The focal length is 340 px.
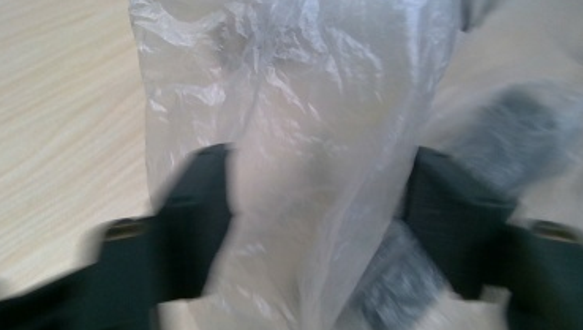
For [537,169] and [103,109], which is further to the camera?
[103,109]

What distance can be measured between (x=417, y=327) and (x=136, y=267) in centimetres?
18.6

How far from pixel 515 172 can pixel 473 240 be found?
0.216m

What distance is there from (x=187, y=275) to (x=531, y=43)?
1.265ft

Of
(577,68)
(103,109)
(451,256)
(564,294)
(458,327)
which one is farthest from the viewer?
(577,68)

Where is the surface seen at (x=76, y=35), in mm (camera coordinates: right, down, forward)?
(-205, -124, 329)

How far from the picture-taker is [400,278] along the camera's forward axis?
0.211 meters

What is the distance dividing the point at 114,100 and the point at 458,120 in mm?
283

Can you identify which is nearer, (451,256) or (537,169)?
(451,256)

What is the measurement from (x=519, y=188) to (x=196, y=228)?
0.250m

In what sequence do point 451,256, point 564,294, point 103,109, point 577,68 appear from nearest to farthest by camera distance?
1. point 564,294
2. point 451,256
3. point 103,109
4. point 577,68

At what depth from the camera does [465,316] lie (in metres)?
0.200

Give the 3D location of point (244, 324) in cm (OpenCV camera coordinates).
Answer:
(-2.8, 9.3, 19.9)

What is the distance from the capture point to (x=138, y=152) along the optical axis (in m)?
0.261

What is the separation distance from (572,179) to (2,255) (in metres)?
0.399

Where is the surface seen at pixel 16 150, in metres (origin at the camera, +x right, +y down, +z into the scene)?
(-0.208, -0.011, 0.259)

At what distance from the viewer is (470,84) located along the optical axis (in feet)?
0.969

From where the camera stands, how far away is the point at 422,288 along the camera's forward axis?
0.208 metres

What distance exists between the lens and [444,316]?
7.86 inches

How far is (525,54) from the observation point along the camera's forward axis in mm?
320

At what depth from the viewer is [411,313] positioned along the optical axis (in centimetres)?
20.1

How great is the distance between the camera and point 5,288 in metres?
0.208

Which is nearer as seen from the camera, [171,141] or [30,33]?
[171,141]
